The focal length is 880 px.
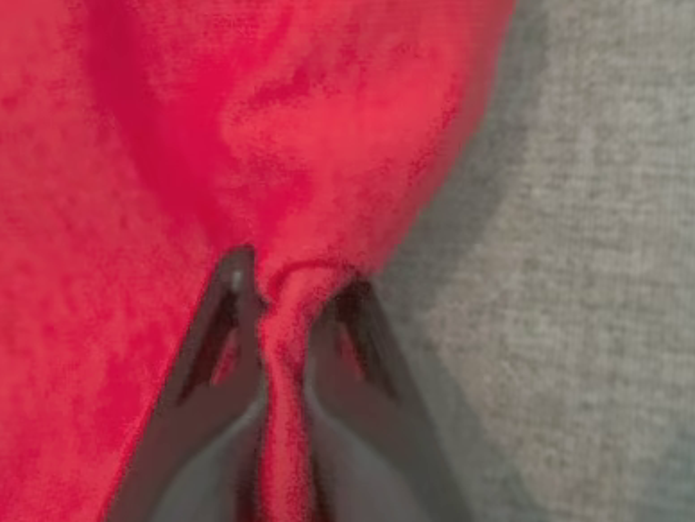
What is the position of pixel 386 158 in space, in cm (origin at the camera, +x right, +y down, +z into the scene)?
(0.4, -1.0, 9.1)

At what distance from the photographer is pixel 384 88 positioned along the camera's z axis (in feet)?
0.297

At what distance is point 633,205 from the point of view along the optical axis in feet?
0.330

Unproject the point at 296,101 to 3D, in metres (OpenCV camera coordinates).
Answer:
(-0.005, -0.017, 0.091)

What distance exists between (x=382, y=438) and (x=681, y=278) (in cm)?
4.2

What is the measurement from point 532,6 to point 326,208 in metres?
0.040

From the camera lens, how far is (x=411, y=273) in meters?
0.108

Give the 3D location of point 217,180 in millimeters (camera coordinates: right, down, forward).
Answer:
(-14, -9, 97)

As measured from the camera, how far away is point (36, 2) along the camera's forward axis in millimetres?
94

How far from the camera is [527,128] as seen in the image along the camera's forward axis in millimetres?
106

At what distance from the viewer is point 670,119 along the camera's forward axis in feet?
0.332

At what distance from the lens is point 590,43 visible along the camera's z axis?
10.6 cm

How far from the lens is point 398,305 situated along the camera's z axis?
108 mm

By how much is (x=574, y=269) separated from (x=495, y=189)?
0.043 feet

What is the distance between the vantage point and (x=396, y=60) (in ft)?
0.295

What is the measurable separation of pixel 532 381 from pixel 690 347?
0.054ft

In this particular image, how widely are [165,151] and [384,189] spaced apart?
1.03 inches

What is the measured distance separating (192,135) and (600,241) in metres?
0.047
